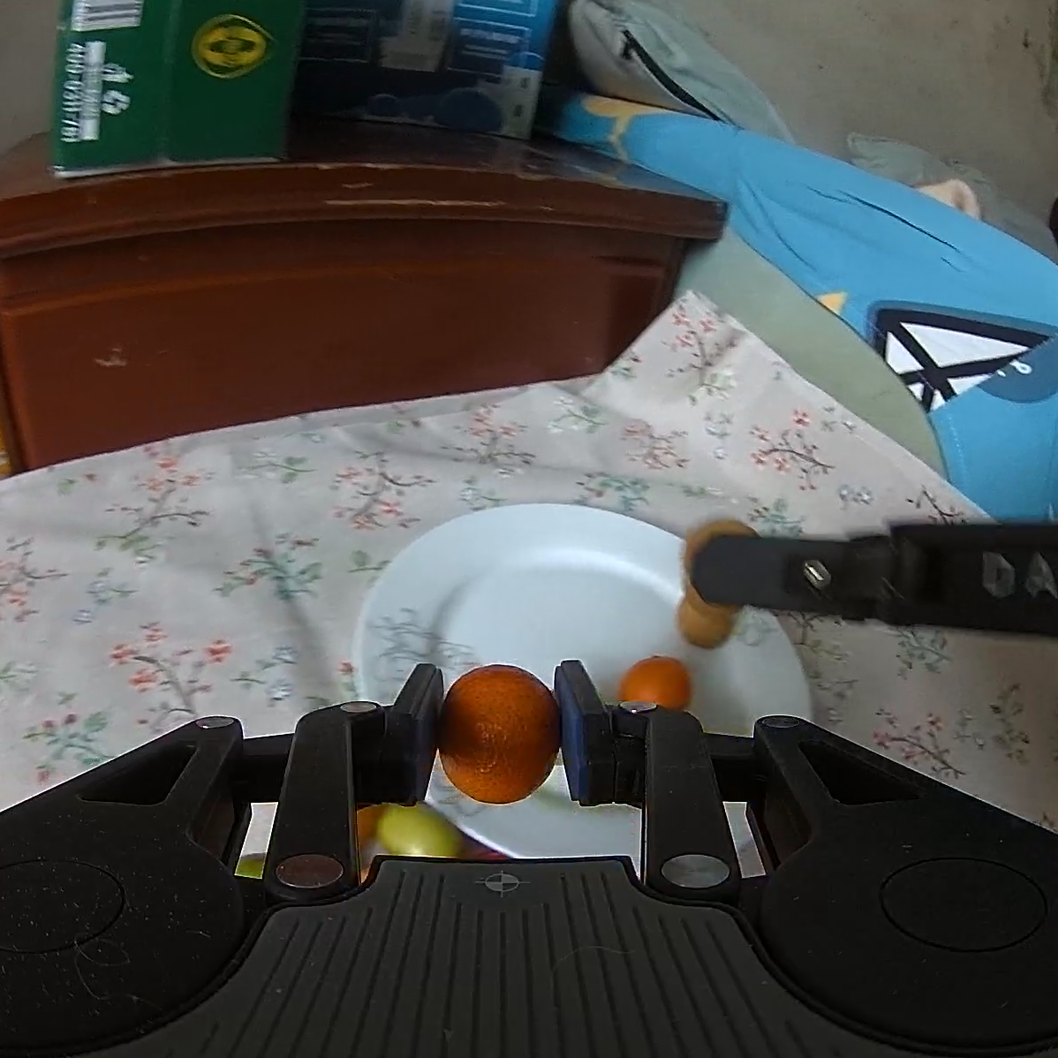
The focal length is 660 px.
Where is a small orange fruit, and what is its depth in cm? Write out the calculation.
Position in the image: (653, 679)
Opposite edges: (623, 677), (693, 686)
Apparent span = √((693 − 623)² + (686 − 677)²) = 71 px
Physical span ≈ 2.9 cm
Distance = focal length × physical span / apparent span = 660 × 2.9 / 71 = 27.0 cm
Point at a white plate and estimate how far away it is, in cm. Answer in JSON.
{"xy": [414, 591], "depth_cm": 29.3}
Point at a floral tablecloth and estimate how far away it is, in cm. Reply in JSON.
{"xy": [105, 547], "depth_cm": 28.7}
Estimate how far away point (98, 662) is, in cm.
24.0
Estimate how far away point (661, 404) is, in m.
0.468
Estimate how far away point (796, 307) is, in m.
0.390
